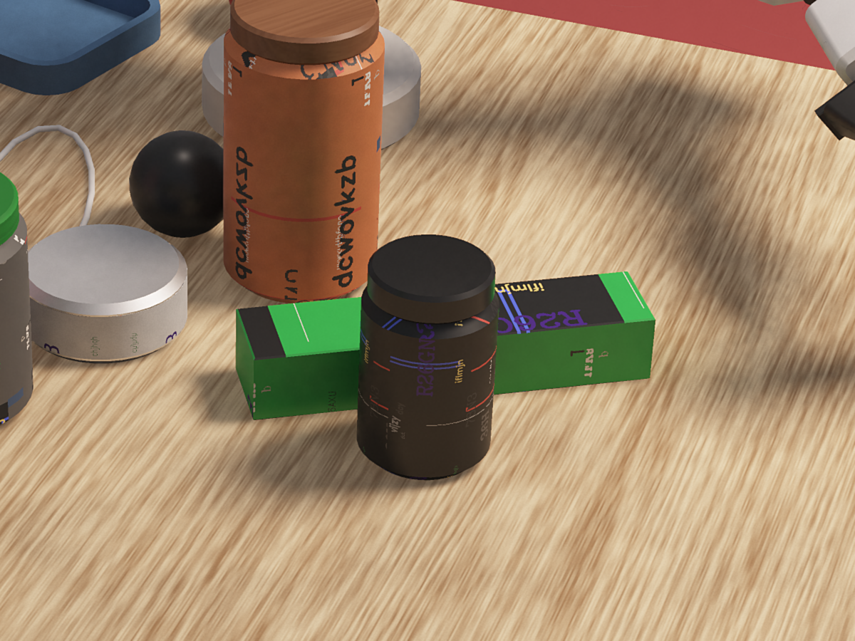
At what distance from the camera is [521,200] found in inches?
61.88

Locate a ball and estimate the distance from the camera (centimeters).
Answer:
[179,184], 148.7 centimeters

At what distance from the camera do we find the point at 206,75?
5.293 ft

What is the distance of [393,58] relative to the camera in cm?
163.3

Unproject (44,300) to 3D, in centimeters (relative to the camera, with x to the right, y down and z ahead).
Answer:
(-18.8, -1.0, 140.5)

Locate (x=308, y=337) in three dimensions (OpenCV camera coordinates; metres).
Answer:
(-0.057, 0.008, 1.380)

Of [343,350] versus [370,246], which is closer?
[343,350]

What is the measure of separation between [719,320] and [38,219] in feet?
1.210

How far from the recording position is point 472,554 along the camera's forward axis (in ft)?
4.260

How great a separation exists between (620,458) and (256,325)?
18.8cm

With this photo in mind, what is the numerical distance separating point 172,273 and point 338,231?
0.088 m

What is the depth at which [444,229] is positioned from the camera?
1.542 meters

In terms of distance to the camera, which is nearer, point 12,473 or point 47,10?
point 12,473

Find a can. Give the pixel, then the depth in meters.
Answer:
[106,293], 1.408 meters

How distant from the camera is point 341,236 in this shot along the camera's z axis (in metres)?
1.451

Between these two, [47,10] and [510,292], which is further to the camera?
[47,10]

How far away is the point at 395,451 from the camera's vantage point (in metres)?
1.333

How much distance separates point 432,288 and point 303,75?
0.159 m

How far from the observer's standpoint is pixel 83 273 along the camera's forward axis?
1.423 m
